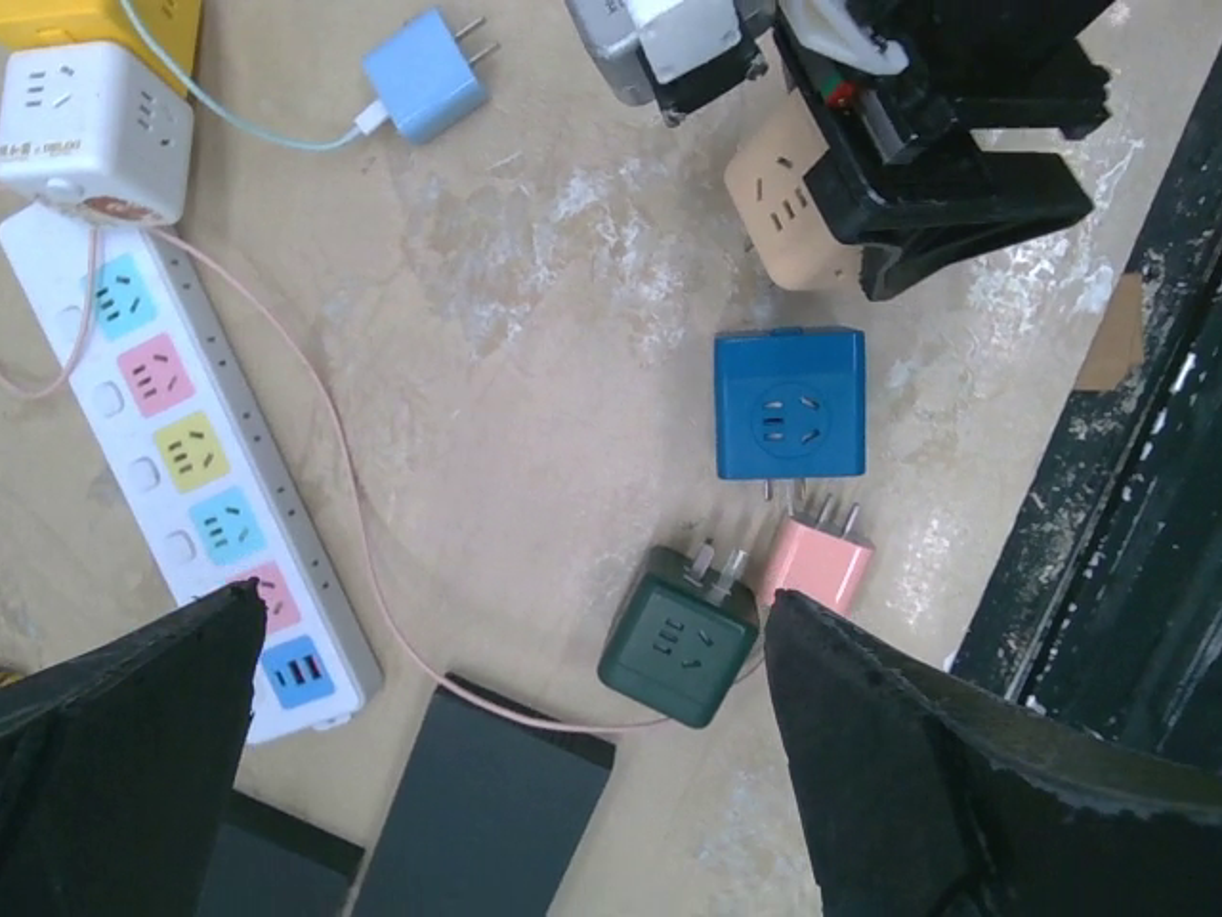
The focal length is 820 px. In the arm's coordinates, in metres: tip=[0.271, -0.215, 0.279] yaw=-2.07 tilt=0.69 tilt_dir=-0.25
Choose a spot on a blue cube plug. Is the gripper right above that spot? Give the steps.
Blue cube plug: at (789, 402)
Going straight down, the gripper lands at: (646, 423)
Offset right in the image: about 0.062 m
Offset up in the image: about 0.018 m
Image right, in the arm's axes = (cos(yaw), sin(yaw)) = (cos(-2.07), sin(-2.07)) = (-0.479, -0.878)
Image up, in the arm's axes = (-sin(yaw), cos(yaw)) = (0.878, -0.479)
Move = offset right * image right + offset up * image up = 0.062 * (-0.479, -0.878) + 0.018 * (0.878, -0.479) = (-0.014, -0.063) m
New position = tip + move = (0.271, -0.215) + (-0.014, -0.063) = (0.257, -0.278) m
Length of the move = sqrt((-0.014)^2 + (-0.063)^2) = 0.065 m
Lined up (within 0.02 m)? 0.065 >= 0.02, so no
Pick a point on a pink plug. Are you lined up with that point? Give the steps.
Pink plug: at (818, 564)
Going straight down, the gripper lands at: (646, 423)
Offset right in the image: about 0.082 m
Offset up in the image: about -0.058 m
Image right, in the arm's axes = (cos(yaw), sin(yaw)) = (cos(-2.07), sin(-2.07)) = (-0.479, -0.878)
Image up, in the arm's axes = (-sin(yaw), cos(yaw)) = (0.878, -0.479)
Move = offset right * image right + offset up * image up = 0.082 * (-0.479, -0.878) + (-0.058) * (0.878, -0.479) = (-0.090, -0.044) m
New position = tip + move = (0.271, -0.215) + (-0.090, -0.044) = (0.181, -0.259) m
Length of the move = sqrt((-0.090)^2 + (-0.044)^2) = 0.100 m
Lined up (within 0.02 m)? 0.100 >= 0.02, so no
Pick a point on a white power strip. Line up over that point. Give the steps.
White power strip: at (195, 478)
Going straight down, the gripper lands at: (646, 423)
Offset right in the image: about -0.225 m
Offset up in the image: about -0.030 m
Image right, in the arm's axes = (cos(yaw), sin(yaw)) = (cos(-2.07), sin(-2.07)) = (-0.479, -0.878)
Image up, in the arm's axes = (-sin(yaw), cos(yaw)) = (0.878, -0.479)
Move = offset right * image right + offset up * image up = -0.225 * (-0.479, -0.878) + (-0.030) * (0.878, -0.479) = (0.081, 0.212) m
New position = tip + move = (0.271, -0.215) + (0.081, 0.212) = (0.352, -0.003) m
Length of the move = sqrt(0.081^2 + 0.212^2) = 0.227 m
Lined up before moving (within 0.02 m)? 0.227 >= 0.02, so no
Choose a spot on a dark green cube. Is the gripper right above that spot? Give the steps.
Dark green cube: at (678, 640)
Going straight down, the gripper lands at: (646, 423)
Offset right in the image: about 0.021 m
Offset up in the image: about -0.087 m
Image right, in the arm's axes = (cos(yaw), sin(yaw)) = (cos(-2.07), sin(-2.07)) = (-0.479, -0.878)
Image up, in the arm's axes = (-sin(yaw), cos(yaw)) = (0.878, -0.479)
Move = offset right * image right + offset up * image up = 0.021 * (-0.479, -0.878) + (-0.087) * (0.878, -0.479) = (-0.086, 0.023) m
New position = tip + move = (0.271, -0.215) + (-0.086, 0.023) = (0.185, -0.192) m
Length of the move = sqrt((-0.086)^2 + 0.023^2) = 0.089 m
Lined up (within 0.02 m)? 0.089 >= 0.02, so no
